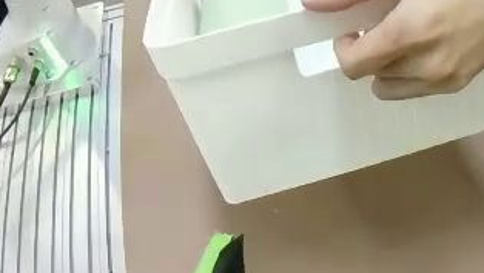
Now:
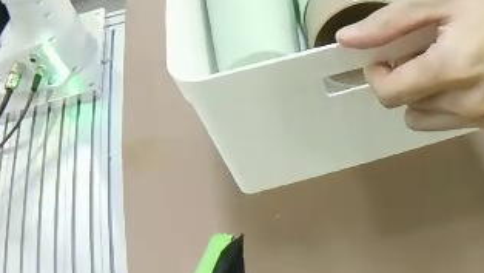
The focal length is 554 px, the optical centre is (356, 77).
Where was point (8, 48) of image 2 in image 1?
[7, 42]
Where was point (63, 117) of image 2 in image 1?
[61, 111]
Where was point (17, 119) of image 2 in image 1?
[15, 113]
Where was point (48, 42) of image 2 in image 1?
[46, 36]
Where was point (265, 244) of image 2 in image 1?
[264, 238]
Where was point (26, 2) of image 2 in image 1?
out of view
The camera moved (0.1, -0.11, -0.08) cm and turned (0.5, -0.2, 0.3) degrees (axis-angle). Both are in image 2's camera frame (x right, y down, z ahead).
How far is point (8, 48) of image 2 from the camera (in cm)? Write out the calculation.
Same point in image 1: (7, 42)
Lens distortion: too large to triangulate
Depth by eye ≈ 86.5 cm
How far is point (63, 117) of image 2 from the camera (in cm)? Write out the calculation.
Same point in image 1: (61, 111)
Lens distortion: too large to triangulate
Depth by eye ≈ 86.9 cm
